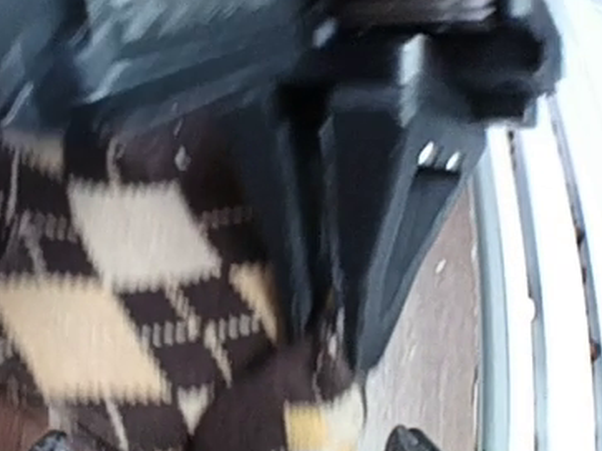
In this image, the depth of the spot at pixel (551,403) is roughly 18.1 cm.
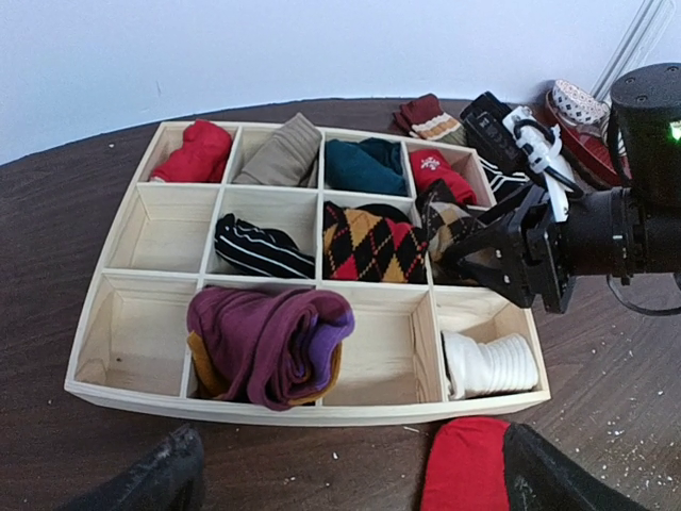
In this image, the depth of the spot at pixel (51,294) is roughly 24.8 cm.
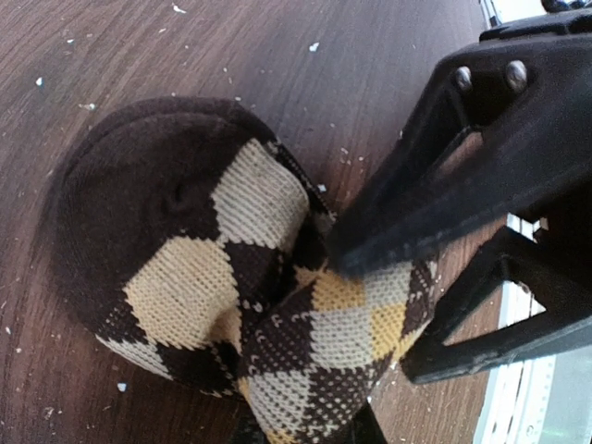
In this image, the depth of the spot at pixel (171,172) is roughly 8.0 cm.
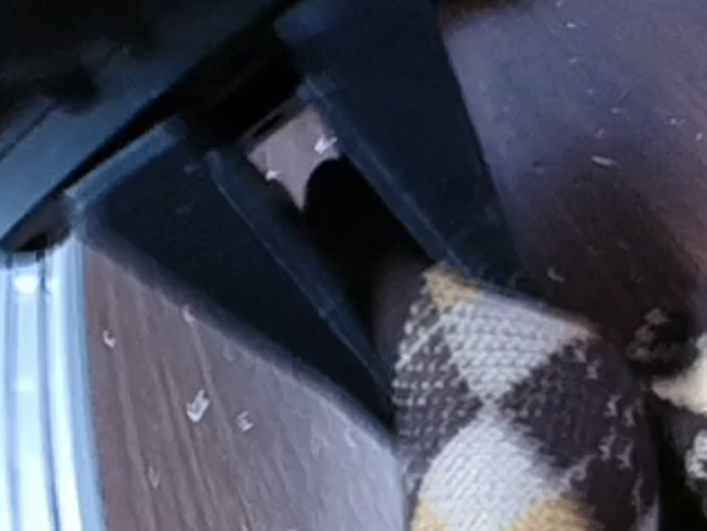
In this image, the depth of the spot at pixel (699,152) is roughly 13.8 cm.
